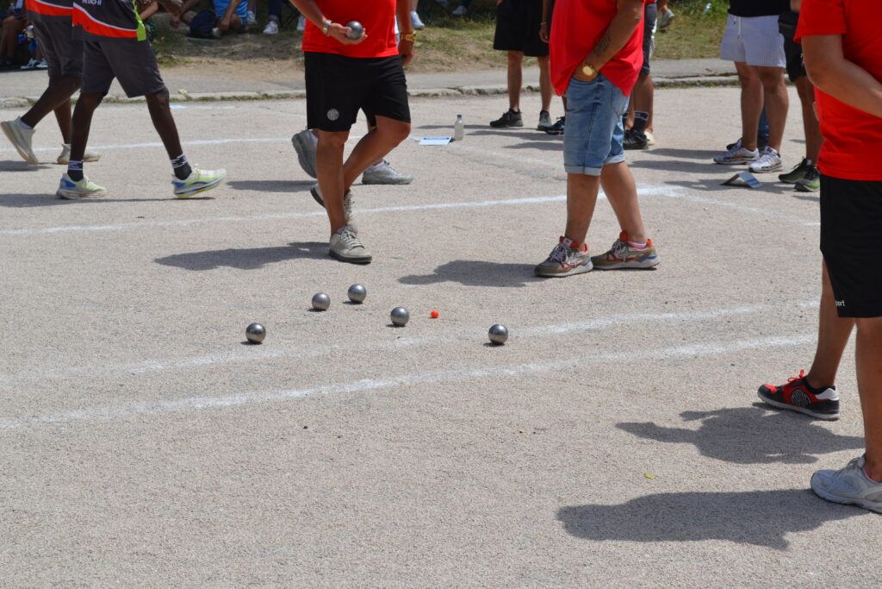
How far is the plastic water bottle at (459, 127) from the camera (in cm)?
1137.5
